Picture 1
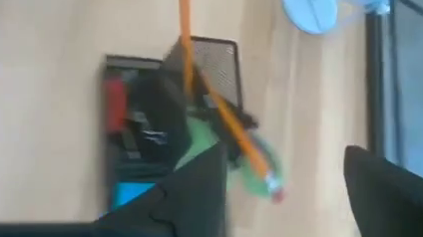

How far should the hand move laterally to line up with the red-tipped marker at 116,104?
5.4 in left
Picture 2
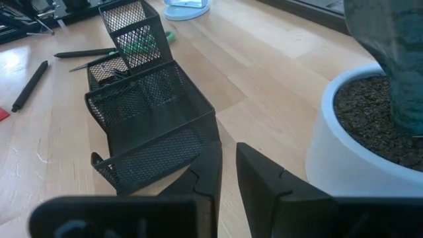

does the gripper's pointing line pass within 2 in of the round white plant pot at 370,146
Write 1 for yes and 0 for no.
0
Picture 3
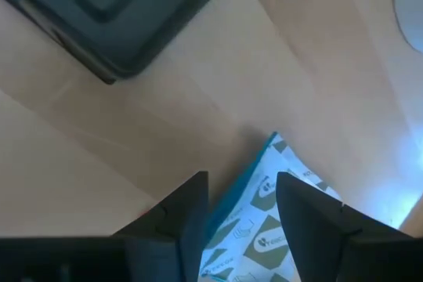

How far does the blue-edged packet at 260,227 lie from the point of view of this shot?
4.9 in
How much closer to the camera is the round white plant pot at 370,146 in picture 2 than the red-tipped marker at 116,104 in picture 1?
6.9 in
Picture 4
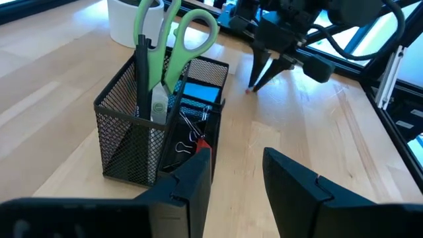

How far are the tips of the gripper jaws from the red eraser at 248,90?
12.4 in
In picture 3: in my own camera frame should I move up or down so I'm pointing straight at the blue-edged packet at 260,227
down
